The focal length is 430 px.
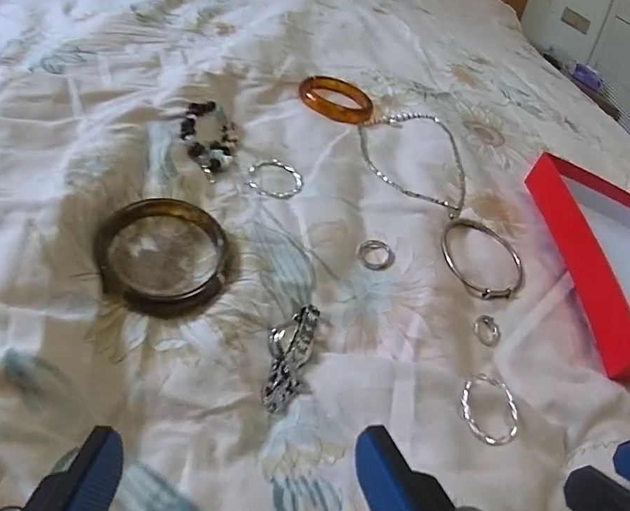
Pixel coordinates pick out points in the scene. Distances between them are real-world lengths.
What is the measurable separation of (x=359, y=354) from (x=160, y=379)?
0.10 meters

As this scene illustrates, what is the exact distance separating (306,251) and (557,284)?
20.5 centimetres

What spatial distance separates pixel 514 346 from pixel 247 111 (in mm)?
281

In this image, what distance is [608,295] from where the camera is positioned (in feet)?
0.85

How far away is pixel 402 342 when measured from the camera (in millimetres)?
229

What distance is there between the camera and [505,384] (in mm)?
235

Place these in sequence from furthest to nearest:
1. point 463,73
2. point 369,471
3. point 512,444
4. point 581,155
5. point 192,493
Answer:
point 463,73, point 581,155, point 512,444, point 192,493, point 369,471

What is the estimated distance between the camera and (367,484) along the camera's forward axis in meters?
0.10

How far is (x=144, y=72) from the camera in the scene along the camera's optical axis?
367 mm

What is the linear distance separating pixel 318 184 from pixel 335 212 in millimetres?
31

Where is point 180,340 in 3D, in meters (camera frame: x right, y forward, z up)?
(-0.065, 0.199, -0.041)

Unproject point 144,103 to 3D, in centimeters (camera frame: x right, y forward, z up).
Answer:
(-12.8, 30.9, 12.4)

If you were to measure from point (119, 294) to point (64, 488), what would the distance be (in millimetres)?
149

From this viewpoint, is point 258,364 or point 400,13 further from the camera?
point 400,13

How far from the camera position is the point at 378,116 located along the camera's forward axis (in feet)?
1.36

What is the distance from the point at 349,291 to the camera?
249mm

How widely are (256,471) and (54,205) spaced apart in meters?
0.17

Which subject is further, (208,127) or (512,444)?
(208,127)

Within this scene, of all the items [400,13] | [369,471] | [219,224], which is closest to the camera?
[369,471]

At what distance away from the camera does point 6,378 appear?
0.13m

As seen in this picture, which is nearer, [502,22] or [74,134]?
[74,134]

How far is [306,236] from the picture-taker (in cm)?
26.9

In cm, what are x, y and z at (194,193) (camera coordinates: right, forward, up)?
(-7.8, 27.6, 4.2)
